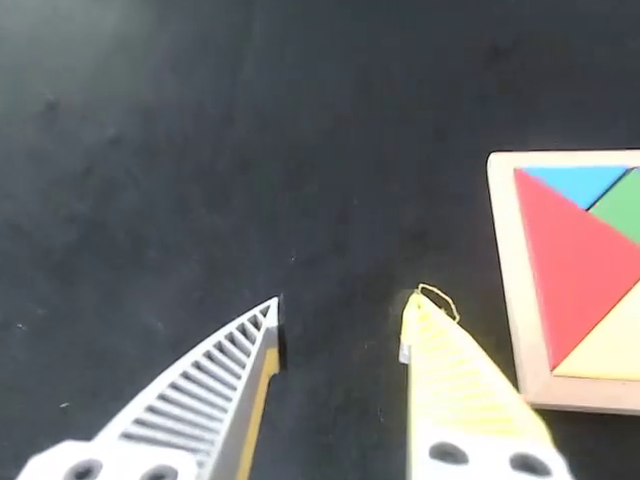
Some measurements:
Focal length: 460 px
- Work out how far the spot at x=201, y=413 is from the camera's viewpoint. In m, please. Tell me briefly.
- Roughly 0.084 meters from the viewpoint.
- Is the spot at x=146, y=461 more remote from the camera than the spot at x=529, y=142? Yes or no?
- No.
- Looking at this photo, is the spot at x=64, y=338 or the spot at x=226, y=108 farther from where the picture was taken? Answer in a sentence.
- The spot at x=226, y=108 is farther.
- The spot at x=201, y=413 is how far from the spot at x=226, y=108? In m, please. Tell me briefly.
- roughly 0.214 meters
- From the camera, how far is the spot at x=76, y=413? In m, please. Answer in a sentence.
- That's 0.183 meters.
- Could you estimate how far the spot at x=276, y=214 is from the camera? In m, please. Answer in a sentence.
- That's 0.226 meters.
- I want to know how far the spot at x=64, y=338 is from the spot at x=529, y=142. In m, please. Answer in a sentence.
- My estimate is 0.240 meters.
